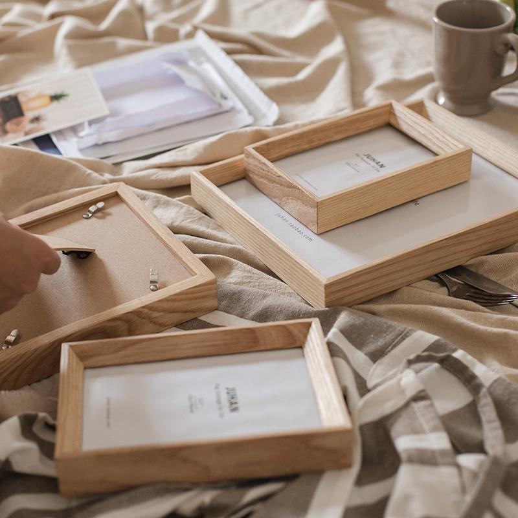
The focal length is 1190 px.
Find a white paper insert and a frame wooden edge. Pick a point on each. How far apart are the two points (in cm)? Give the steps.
White paper insert: pixel (197, 398), depth ≈ 74.7 cm
Frame wooden edge: pixel (197, 450), depth ≈ 70.4 cm
Offset across the image ≈ 2.6 cm
Depth offset = 74.7 − 70.4 = 4.3 cm
Straight-line distance = √(offset across the image² + depth offset²) = √(2.6² + 4.3²) = 5.0 cm
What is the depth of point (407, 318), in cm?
84.9
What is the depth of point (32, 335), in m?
0.817
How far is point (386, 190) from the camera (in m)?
0.904
